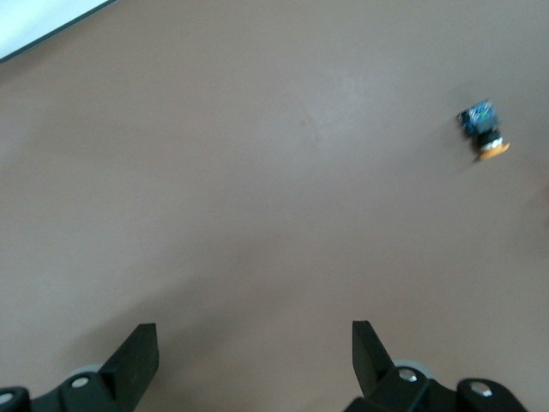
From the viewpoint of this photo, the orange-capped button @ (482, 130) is 0.472 metres away.
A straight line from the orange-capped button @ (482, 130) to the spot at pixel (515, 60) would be 0.130 metres long.
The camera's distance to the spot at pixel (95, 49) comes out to 0.472 metres.
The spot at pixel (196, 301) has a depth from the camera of 0.502 metres.
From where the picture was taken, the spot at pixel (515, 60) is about 0.494 metres away.
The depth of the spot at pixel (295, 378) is 0.515 metres.
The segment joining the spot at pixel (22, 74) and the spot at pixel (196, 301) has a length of 0.414 metres.
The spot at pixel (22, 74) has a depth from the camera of 0.471 metres.
